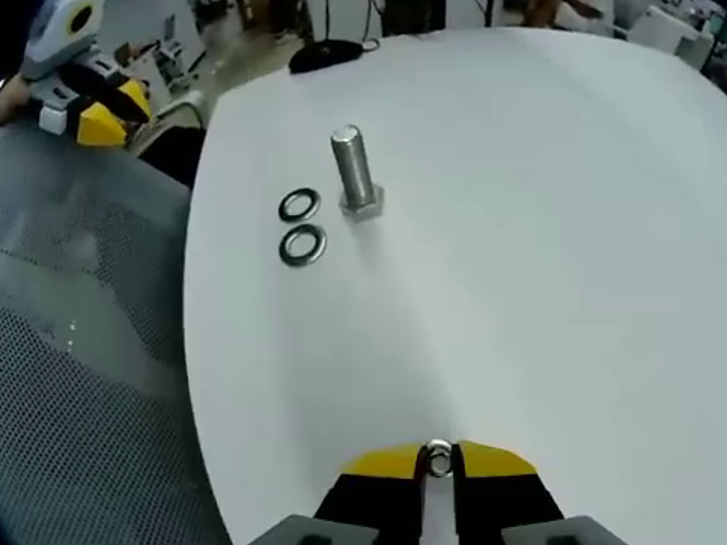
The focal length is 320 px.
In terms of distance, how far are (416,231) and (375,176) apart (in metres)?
0.068

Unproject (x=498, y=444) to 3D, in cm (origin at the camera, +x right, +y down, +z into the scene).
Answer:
(7.1, 9.4, 14.4)

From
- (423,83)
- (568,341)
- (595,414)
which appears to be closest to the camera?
(595,414)

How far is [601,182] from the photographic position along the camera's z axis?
22.2 centimetres

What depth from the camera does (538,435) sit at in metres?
0.141

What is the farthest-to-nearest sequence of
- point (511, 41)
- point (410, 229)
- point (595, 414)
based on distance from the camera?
point (511, 41) → point (410, 229) → point (595, 414)

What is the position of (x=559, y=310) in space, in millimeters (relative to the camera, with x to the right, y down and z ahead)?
(124, 23, 175)

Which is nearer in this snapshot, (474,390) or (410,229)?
(474,390)

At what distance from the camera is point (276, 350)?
199 mm

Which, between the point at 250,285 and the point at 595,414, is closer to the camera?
the point at 595,414

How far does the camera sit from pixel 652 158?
9.15 inches

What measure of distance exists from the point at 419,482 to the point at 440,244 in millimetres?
164

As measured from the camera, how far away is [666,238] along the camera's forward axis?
0.183 metres

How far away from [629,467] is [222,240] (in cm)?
34.8

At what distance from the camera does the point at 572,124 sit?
269mm

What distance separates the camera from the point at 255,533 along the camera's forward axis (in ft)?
0.460

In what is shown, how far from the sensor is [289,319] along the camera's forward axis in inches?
8.18

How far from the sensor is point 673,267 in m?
0.169

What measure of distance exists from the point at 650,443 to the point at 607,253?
143 mm

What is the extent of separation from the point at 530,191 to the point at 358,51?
0.361 m

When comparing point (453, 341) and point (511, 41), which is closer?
point (453, 341)

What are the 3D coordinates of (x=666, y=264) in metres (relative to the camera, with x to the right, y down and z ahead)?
(0.241, -0.015, 0.172)

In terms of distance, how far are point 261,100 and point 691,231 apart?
0.544 meters
